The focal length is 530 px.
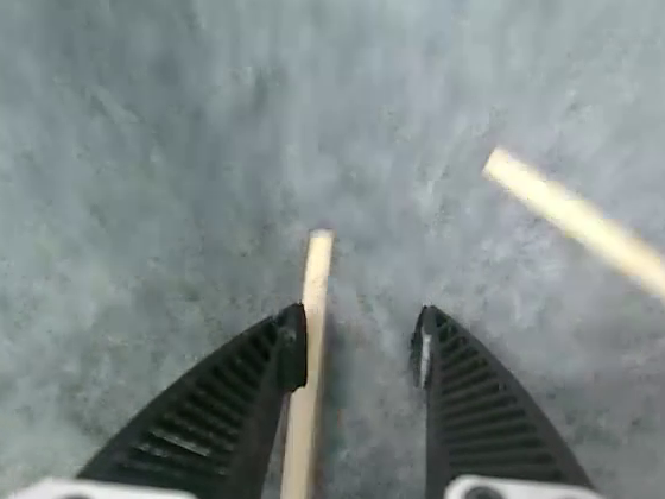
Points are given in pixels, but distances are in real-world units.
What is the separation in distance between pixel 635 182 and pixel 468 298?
53mm

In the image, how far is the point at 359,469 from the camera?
5.32 inches

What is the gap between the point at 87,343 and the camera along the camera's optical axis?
13.6cm

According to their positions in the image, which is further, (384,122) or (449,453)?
(384,122)

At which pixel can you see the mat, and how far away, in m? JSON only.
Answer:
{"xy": [137, 131], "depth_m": 0.141}

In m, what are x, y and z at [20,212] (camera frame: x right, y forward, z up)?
(-0.079, 0.139, 0.010)

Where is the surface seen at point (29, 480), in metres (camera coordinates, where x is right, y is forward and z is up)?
(-0.072, 0.131, -0.055)

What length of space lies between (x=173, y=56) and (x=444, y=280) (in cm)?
9.3

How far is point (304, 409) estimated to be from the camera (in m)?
0.14

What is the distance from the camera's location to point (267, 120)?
141 mm

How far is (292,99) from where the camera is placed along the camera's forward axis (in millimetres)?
142

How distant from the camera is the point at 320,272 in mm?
140

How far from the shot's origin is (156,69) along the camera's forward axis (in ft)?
0.47

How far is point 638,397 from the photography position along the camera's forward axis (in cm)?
13.2

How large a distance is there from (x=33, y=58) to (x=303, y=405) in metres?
0.12

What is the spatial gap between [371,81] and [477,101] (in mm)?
29

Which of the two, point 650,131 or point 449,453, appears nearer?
point 449,453
